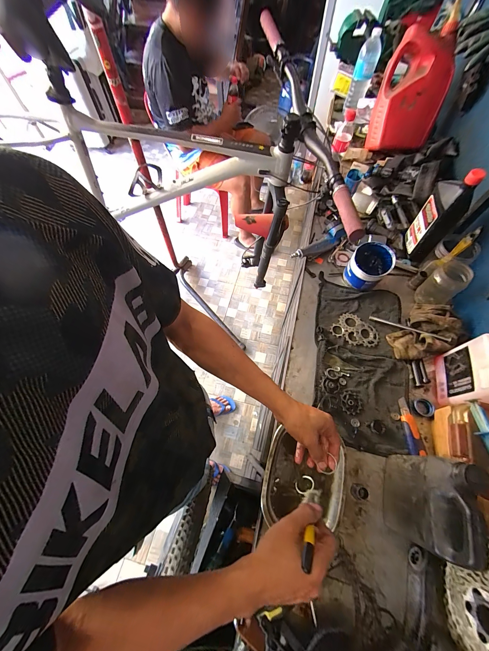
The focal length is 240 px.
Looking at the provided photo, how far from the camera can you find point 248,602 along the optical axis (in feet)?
0.930

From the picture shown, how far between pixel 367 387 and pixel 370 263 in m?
0.345

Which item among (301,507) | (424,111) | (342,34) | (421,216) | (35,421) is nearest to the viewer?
(35,421)

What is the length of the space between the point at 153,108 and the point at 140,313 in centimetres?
146.5

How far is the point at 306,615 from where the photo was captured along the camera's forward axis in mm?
392

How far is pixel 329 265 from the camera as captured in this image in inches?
28.71

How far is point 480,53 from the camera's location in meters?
0.654

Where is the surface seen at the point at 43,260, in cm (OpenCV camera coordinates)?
(-15.0, -4.8, 18.0)

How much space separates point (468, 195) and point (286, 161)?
43.4 centimetres

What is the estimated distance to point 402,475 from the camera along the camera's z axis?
1.384 feet

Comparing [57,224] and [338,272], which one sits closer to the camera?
[57,224]

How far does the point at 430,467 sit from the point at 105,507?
1.493 ft

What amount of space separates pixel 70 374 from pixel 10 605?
0.144m

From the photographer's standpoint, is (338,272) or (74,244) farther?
(338,272)

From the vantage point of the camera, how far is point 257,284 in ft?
3.867

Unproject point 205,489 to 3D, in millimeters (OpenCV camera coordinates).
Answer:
(-121, 515, 734)

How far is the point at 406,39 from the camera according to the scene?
2.518ft

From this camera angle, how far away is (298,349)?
61.1 centimetres

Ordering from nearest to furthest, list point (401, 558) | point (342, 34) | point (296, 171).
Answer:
point (401, 558) → point (342, 34) → point (296, 171)

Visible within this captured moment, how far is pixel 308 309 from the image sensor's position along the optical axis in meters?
0.661

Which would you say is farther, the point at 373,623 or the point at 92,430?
the point at 373,623

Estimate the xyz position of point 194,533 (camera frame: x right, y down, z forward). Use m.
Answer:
(-0.132, 0.549, 0.613)

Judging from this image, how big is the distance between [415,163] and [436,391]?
0.725 meters
